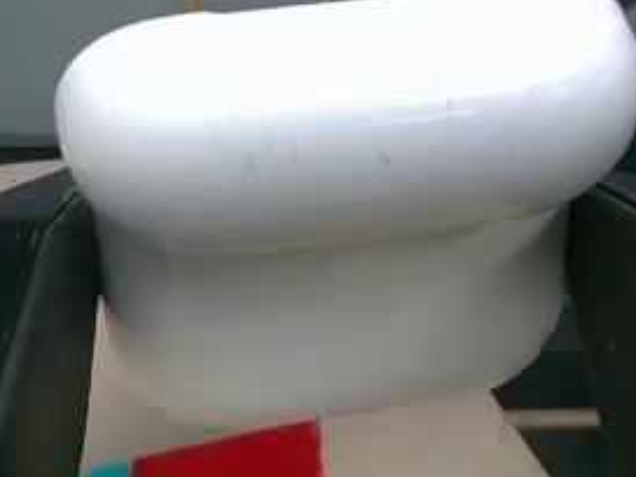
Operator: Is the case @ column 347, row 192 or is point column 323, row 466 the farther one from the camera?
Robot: point column 323, row 466
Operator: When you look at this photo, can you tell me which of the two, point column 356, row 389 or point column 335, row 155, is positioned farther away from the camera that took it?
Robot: point column 356, row 389
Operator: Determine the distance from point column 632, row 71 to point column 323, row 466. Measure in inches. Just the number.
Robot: 12.8
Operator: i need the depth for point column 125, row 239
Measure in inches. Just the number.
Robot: 3.6
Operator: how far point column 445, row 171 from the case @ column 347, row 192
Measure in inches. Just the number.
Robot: 0.3
